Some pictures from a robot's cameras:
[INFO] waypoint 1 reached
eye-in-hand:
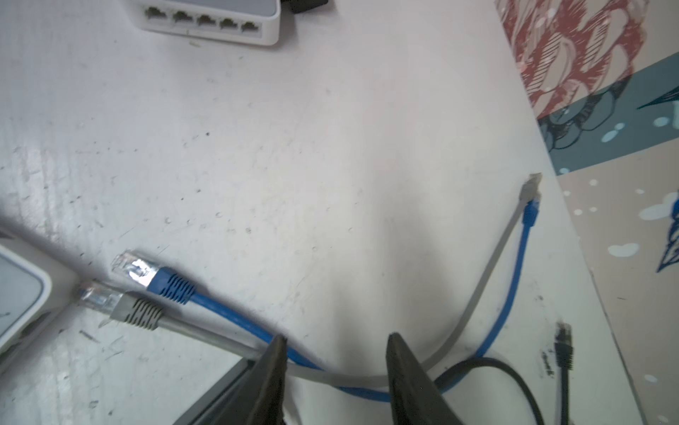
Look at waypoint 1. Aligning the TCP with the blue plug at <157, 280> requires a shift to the left.
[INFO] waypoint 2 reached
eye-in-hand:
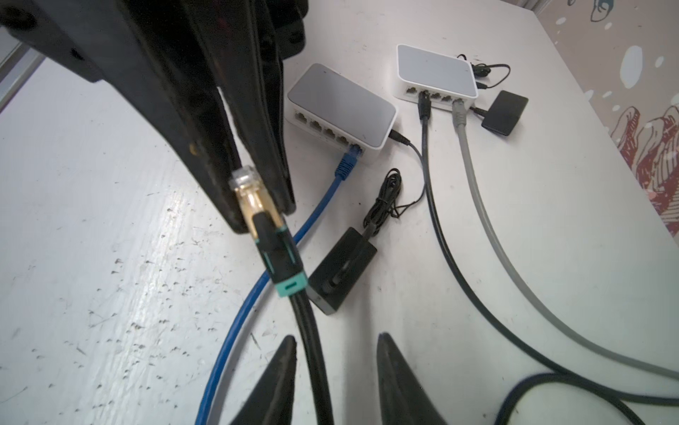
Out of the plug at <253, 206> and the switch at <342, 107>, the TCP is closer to the plug.
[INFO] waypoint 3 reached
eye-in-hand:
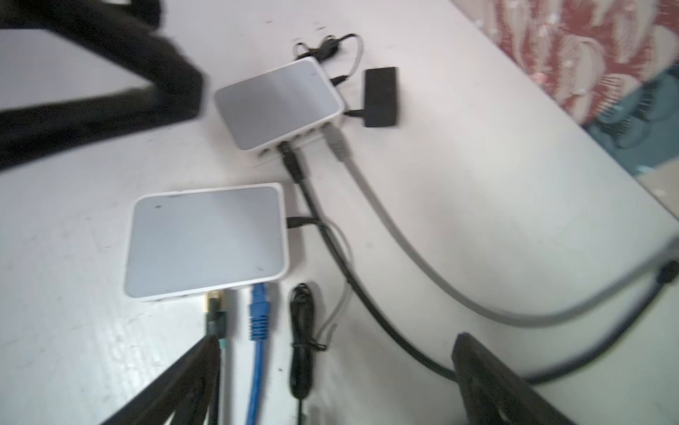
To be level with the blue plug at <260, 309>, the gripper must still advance 56mm.
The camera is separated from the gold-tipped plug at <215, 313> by 157mm.
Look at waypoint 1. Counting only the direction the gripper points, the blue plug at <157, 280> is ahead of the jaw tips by 45mm.
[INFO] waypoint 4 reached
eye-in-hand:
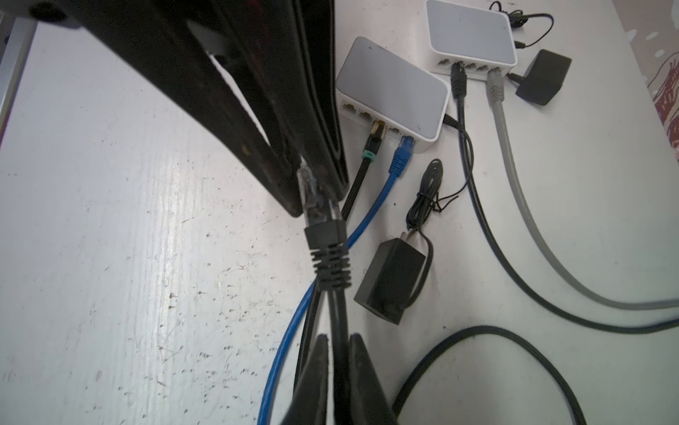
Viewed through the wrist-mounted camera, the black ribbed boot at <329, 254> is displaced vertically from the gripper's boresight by 39mm up.
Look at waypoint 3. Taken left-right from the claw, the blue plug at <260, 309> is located 52mm left.
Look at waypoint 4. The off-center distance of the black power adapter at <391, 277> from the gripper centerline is 37mm right.
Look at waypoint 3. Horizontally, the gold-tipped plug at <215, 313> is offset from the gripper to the left.
